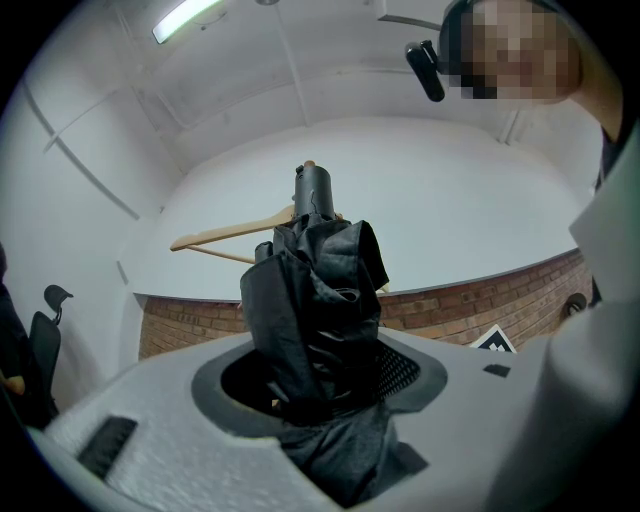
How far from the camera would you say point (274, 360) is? 69 mm
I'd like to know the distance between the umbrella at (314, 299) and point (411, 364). 62 mm
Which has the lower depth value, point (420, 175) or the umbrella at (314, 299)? the umbrella at (314, 299)
